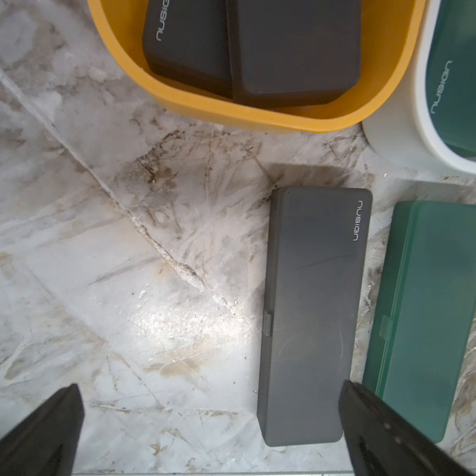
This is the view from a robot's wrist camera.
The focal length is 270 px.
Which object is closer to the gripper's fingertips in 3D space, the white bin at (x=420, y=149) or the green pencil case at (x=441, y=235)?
The white bin

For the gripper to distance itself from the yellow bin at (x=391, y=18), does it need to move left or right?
Left

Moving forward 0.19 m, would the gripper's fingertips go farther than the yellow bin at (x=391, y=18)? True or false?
True

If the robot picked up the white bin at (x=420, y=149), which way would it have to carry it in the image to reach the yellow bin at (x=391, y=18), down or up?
Up

